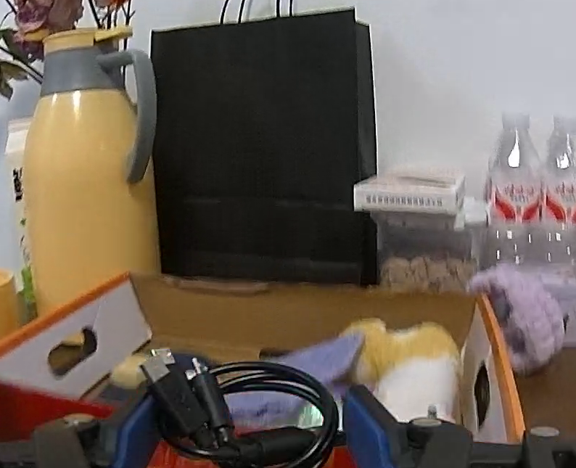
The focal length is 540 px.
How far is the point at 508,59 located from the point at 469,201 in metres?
0.198

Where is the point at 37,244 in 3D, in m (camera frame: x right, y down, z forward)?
(-0.248, 0.008, 0.496)

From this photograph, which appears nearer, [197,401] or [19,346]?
[197,401]

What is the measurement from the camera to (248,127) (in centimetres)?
57.8

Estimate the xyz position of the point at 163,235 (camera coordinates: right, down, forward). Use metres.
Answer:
(-0.148, 0.001, 0.632)

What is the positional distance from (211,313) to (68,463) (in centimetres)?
41.5

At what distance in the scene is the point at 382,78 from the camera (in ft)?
2.055

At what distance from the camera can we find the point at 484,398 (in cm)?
31.6

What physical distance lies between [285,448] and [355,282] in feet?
1.429

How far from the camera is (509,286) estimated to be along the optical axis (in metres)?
0.429

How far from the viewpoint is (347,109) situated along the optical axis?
0.527 m

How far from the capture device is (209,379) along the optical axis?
135 mm

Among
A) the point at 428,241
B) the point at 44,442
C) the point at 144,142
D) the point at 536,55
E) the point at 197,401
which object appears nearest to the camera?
the point at 44,442

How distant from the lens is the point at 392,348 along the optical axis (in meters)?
0.373

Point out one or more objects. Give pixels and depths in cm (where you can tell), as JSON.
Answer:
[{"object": "coiled black cable", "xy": [253, 417]}, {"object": "cardboard box", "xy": [297, 308], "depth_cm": 46.4}]

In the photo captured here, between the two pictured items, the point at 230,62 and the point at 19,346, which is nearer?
the point at 19,346

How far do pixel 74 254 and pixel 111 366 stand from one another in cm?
11.8

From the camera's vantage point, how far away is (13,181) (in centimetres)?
59.4
